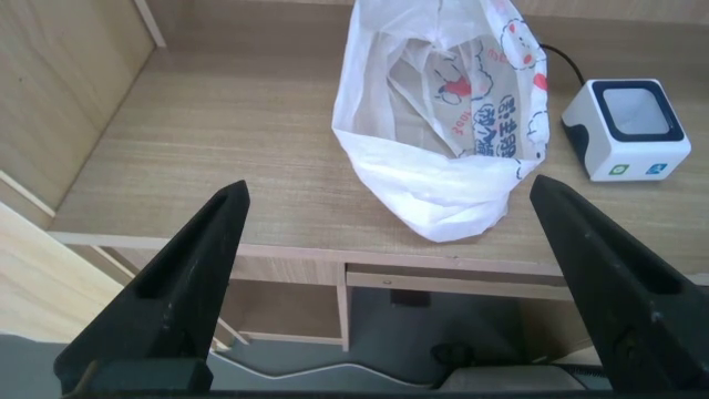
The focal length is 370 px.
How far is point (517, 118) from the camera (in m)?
0.427
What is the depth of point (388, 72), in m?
0.512
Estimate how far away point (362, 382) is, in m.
0.942
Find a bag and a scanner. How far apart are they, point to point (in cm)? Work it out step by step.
Bag: at (444, 132), depth ≈ 45.6 cm
Scanner: at (623, 126), depth ≈ 40.2 cm
Difference across the image ≈ 18.4 cm
Depth difference = 45.6 - 40.2 = 5.4 cm
Straight-line distance = sqrt(difference across the image^2 + depth difference^2) = sqrt(18.4^2 + 5.4^2) = 19.2 cm
